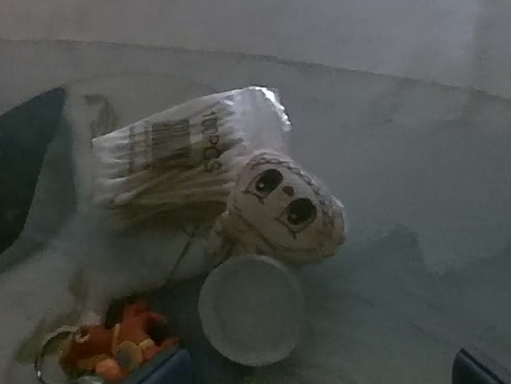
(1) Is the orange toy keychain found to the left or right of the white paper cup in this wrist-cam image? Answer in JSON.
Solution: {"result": "left"}
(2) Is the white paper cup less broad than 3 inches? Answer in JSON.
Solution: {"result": true}
